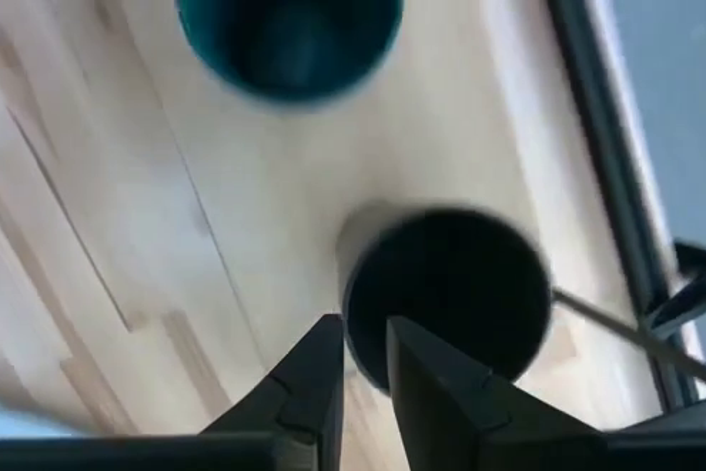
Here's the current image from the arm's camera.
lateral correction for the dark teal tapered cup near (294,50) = left
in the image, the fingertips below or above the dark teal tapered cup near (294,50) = below
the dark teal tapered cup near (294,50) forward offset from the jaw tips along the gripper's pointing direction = 200 millimeters
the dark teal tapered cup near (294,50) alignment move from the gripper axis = left: 33 millimeters, then up: 72 millimeters
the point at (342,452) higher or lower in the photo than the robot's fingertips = lower
